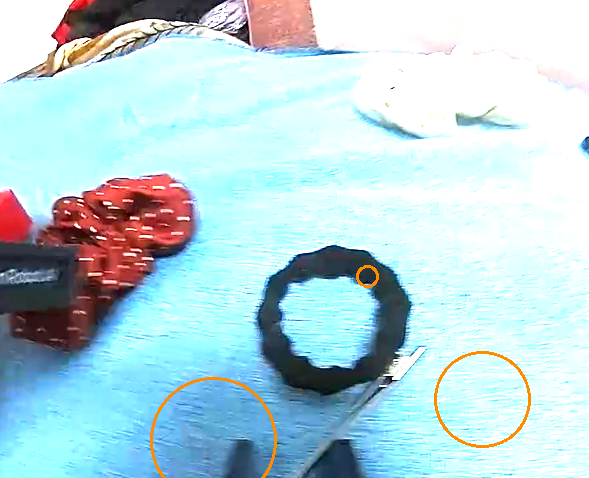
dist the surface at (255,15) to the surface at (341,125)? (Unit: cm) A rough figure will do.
About 32 cm
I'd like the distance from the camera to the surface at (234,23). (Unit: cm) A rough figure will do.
About 52 cm
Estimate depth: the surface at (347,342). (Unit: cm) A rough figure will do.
About 14 cm
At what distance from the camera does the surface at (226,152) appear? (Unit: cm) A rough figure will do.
About 25 cm
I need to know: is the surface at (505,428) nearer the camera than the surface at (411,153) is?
Yes
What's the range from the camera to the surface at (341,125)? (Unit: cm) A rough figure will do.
About 26 cm
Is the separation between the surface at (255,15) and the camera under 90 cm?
Yes
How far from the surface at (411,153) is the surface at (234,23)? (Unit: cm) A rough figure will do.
About 42 cm
